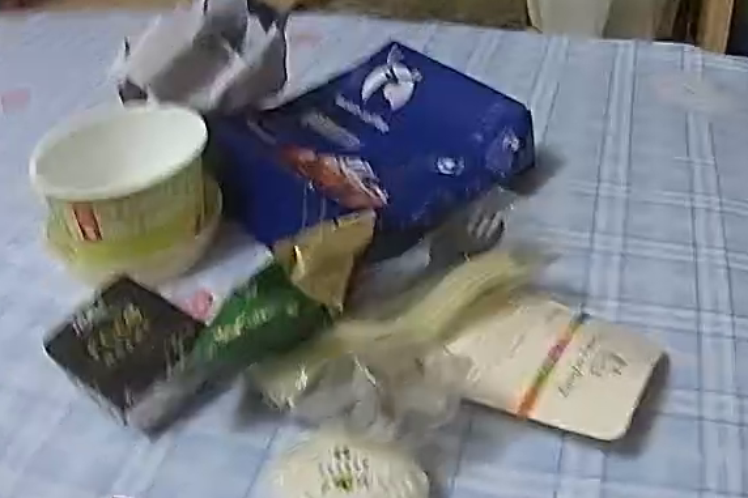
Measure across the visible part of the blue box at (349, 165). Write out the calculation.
True span ≈ 15.4 cm
Edges: (233, 216), (506, 97)
Span in pixels = √((506 − 233)² + (216 − 97)²) = 298 px
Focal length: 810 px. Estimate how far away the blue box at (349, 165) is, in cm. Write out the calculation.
Distance from the camera = focal length × true span / span in pixels = 810 × 15.4 / 298 = 41.9 cm
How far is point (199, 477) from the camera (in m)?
0.27
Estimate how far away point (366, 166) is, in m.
0.41
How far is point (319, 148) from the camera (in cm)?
41.7
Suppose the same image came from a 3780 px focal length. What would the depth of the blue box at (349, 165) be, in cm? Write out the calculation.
Distance from the camera = focal length × true span / span in pixels = 3780 × 15.4 / 298 = 195.3 cm
